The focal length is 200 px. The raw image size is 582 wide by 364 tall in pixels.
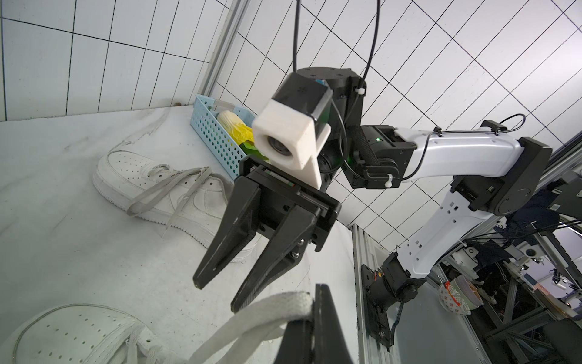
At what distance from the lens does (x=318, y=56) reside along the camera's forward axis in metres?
0.602

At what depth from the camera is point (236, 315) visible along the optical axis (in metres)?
0.085

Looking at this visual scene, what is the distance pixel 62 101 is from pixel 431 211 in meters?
0.968

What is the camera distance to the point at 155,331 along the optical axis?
0.245 metres

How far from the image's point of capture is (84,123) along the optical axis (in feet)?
1.237

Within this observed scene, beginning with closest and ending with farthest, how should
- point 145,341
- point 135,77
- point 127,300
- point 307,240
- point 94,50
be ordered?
point 307,240 → point 145,341 → point 127,300 → point 94,50 → point 135,77

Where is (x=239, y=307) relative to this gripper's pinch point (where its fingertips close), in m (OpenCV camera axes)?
(-0.038, 0.020, 0.028)

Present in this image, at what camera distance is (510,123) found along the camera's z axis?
0.567m

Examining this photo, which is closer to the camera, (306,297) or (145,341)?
(306,297)

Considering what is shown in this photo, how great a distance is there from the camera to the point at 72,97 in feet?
1.234

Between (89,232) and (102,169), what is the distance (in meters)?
0.087

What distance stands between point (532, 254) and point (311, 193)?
3.184 ft

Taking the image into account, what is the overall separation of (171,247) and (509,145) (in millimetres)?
513

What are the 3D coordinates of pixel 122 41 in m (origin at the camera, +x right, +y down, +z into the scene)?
(-0.347, -0.256, 0.395)

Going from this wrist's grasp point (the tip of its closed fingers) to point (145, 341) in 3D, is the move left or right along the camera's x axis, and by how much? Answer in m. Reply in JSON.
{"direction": "left", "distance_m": 0.139}

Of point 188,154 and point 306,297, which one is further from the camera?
point 188,154

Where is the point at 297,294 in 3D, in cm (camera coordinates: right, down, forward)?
(-0.2, 4.3, 8.3)

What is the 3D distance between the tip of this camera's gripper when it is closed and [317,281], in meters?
0.412

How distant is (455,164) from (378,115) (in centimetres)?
39.6

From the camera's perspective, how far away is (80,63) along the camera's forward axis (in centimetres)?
35.8

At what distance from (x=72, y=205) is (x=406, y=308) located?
0.772m

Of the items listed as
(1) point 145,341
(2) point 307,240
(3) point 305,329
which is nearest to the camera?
(3) point 305,329

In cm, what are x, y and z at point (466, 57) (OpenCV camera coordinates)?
(43.2, -30.8, 53.2)

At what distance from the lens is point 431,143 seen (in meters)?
0.257

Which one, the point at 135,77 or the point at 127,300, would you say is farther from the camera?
the point at 135,77

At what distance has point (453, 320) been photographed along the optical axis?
73.3 centimetres

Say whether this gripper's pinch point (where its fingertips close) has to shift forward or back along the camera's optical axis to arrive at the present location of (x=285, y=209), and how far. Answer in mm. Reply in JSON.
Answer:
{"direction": "forward", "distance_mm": 76}
